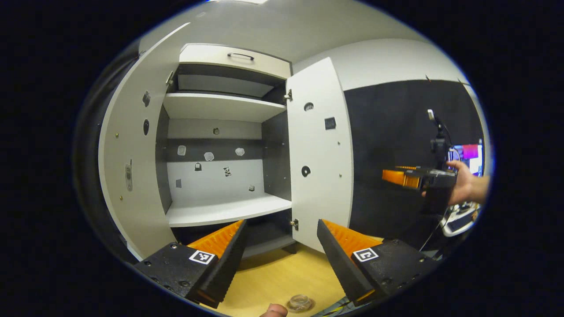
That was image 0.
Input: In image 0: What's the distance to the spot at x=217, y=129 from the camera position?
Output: 61.1 cm
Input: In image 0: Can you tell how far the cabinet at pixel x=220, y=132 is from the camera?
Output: 61.8 cm
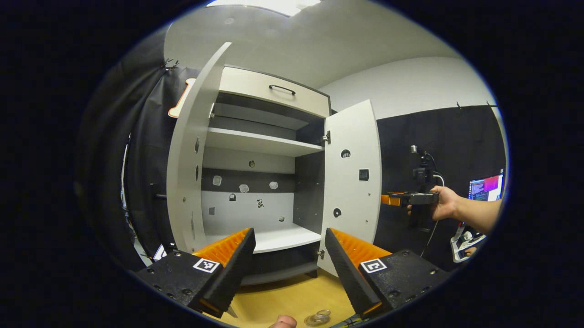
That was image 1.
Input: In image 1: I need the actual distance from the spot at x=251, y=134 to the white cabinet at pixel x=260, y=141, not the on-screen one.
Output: 6.1 cm
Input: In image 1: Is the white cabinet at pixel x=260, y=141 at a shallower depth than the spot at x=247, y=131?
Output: Yep
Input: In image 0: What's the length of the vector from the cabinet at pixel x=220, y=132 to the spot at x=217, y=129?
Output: 2.0 cm
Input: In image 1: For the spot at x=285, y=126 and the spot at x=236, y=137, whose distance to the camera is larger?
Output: The spot at x=285, y=126
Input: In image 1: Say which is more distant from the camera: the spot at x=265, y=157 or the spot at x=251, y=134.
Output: The spot at x=265, y=157
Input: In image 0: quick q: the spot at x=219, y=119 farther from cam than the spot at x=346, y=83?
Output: Nope
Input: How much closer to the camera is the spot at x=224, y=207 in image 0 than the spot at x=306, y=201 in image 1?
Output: 20.5 cm
